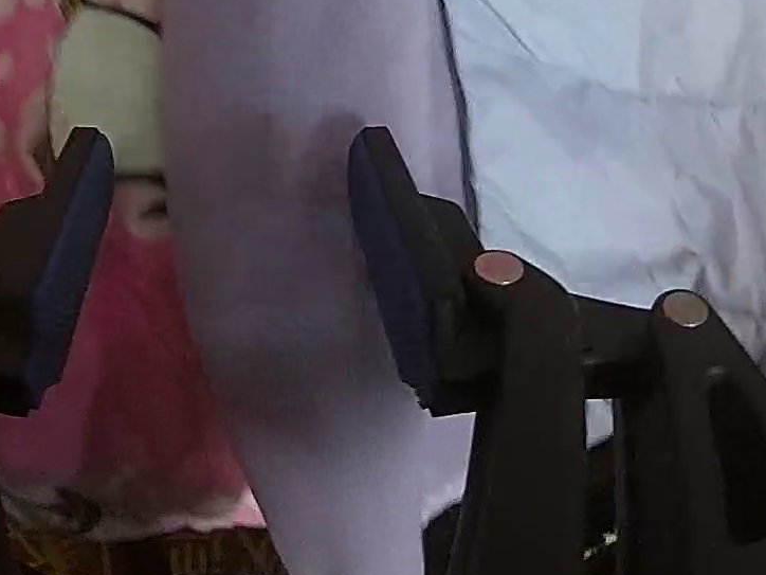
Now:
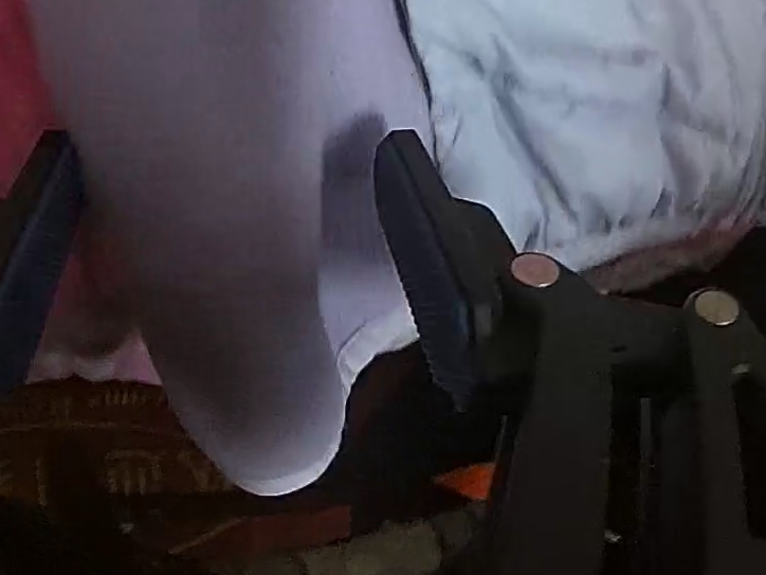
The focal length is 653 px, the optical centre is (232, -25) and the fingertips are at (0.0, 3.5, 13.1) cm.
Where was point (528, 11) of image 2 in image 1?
[584, 247]
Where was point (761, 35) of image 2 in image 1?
out of view
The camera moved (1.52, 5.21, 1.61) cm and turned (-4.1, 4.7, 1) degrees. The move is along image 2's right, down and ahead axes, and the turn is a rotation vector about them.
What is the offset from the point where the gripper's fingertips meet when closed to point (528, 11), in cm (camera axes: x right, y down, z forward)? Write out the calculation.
In image 1: (584, 247)
Lens distortion: too large to triangulate
Depth by eye ≈ 14.9 cm
Right of the camera ≈ 7.3 cm
Down from the camera ≈ 0.9 cm
Offset = (right, down, depth) − fingertips = (7.3, 0.9, 14.9) − (0.0, 3.5, 13.1) = (7.3, -2.6, 1.8) cm
Between the fingers? no
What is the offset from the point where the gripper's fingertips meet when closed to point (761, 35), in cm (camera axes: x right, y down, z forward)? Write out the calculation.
In image 1: out of view, so can't triangulate
Depth by eye ≈ 18.2 cm
Right of the camera ≈ 19.6 cm
Down from the camera ≈ 2.2 cm
Offset = (right, down, depth) − fingertips = (19.6, 2.2, 18.2) − (0.0, 3.5, 13.1) = (19.6, -1.3, 5.1) cm
Between the fingers? no
